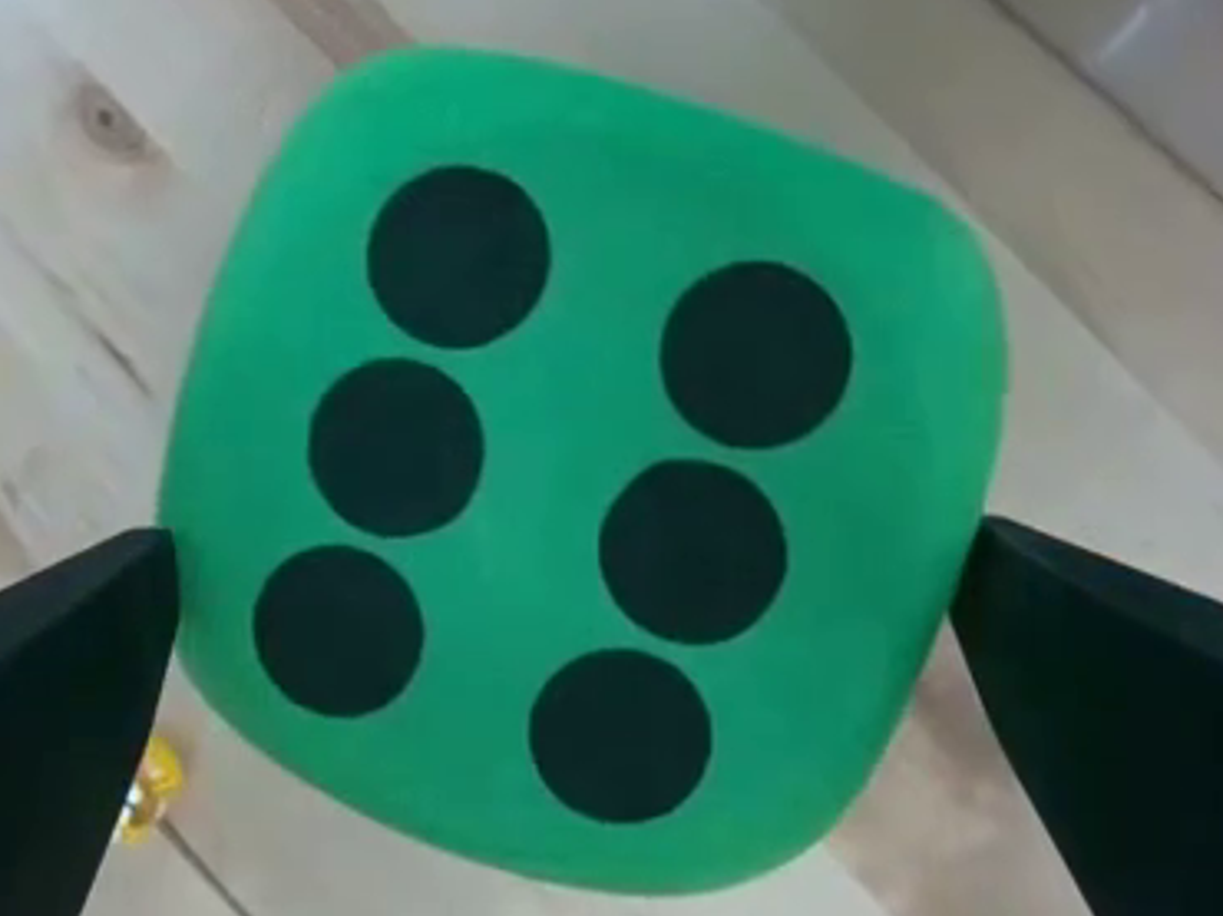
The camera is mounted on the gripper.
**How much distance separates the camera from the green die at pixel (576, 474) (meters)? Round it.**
I'd say 0.10m.

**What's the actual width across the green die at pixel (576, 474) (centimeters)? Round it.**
About 7cm across.

